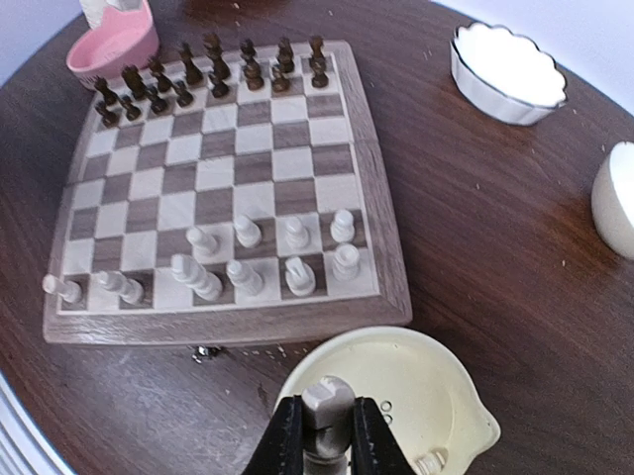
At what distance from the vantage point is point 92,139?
0.271 meters

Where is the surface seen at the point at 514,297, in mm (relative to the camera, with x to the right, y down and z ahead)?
(155, 51, 238)

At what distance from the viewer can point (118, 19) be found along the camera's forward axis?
1.138 ft

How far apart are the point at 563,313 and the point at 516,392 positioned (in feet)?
0.267

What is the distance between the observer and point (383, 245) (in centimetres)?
22.8

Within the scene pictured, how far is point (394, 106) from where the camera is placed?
0.310 metres

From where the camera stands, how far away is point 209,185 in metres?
0.247

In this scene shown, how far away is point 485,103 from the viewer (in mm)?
294

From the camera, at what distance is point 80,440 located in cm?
19.0

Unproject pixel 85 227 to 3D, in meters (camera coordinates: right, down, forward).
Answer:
(-0.198, -0.006, 0.235)

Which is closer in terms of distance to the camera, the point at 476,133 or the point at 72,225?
the point at 72,225

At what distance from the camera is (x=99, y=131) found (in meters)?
0.274

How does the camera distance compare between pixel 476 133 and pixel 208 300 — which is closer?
pixel 208 300

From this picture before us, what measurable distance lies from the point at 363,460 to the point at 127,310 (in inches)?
8.21

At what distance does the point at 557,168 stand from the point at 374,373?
0.907 feet

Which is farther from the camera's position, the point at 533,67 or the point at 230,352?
the point at 533,67

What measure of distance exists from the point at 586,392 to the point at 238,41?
51.9 cm
